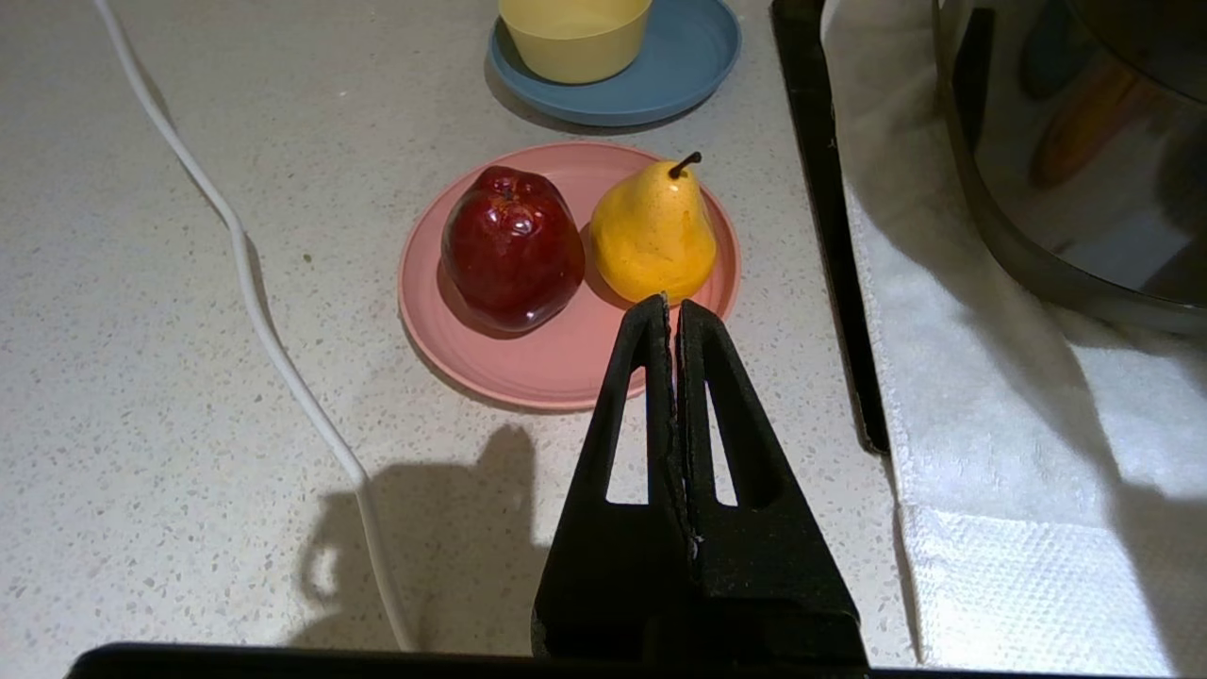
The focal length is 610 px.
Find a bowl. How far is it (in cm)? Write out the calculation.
Position in the image: (554, 45)
Endpoints: (513, 41), (641, 41)
Size in the image = 641 - 513 = 128 px
True size: about 9.4 cm
Distance from the camera = focal length * true size / size in the image = 610 * 9.4 / 128 = 44.8 cm
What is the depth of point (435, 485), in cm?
30.6
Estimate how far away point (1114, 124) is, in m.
0.251
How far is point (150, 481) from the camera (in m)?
0.311
